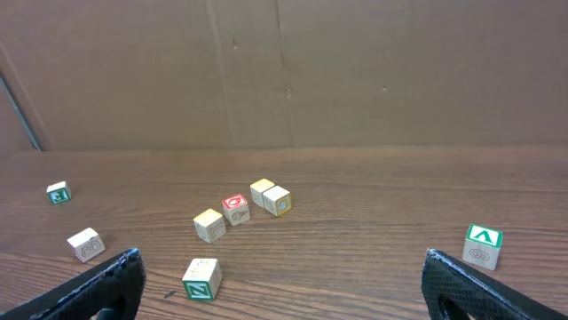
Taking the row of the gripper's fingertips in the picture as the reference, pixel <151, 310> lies below it.
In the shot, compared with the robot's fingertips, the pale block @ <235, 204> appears higher.
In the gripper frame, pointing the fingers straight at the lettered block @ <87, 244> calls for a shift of 26.4 cm left and 19.5 cm down.
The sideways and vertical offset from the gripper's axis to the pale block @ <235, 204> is 6.9 cm left and 16.3 cm down.
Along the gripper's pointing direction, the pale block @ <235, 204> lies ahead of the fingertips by 28.0 cm.
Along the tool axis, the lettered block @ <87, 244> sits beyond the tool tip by 22.9 cm.
